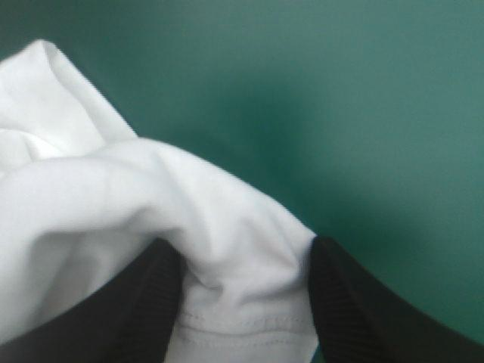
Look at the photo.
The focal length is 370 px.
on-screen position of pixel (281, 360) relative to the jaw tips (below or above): below
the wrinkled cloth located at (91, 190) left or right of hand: left
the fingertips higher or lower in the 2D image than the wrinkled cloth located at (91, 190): lower
